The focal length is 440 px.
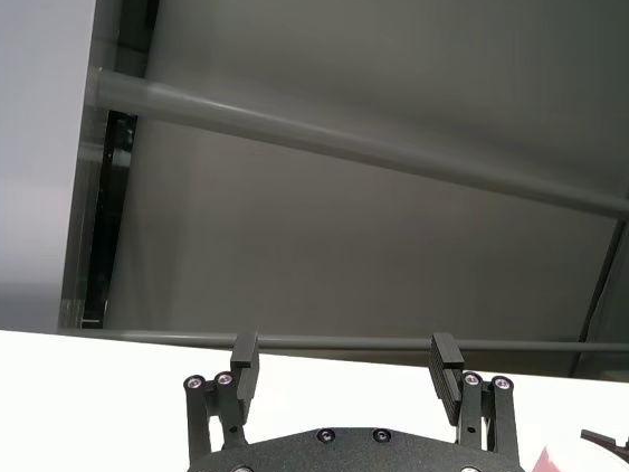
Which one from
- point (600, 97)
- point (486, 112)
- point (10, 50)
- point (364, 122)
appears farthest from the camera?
point (600, 97)

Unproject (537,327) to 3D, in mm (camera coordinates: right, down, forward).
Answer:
(631, 257, 1222)

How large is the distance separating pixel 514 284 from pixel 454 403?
1.13 metres

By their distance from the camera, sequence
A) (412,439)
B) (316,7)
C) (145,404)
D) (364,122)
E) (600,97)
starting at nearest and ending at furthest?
(412,439) → (145,404) → (316,7) → (364,122) → (600,97)

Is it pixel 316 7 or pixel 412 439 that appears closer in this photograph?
pixel 412 439

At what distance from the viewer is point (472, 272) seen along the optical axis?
1085mm

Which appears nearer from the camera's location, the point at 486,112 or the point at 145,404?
the point at 145,404

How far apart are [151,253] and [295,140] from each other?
37.1 cm

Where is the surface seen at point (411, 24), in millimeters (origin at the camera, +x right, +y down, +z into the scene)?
(194, -423, 858)

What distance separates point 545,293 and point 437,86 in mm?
670

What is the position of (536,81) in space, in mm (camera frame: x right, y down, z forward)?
(519, -361, 997)

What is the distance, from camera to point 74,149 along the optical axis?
0.41m

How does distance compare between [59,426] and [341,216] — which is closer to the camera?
[59,426]

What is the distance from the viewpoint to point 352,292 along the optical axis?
0.98 metres

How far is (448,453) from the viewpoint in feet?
0.34

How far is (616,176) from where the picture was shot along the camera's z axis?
1166 mm

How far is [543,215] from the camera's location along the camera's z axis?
111.6 centimetres

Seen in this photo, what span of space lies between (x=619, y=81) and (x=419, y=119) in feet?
1.93

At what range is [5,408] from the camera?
0.29 m

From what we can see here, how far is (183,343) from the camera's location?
0.68 metres

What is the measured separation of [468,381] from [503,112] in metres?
0.99

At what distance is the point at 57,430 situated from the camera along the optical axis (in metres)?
0.29

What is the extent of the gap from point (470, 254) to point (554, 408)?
0.63 m
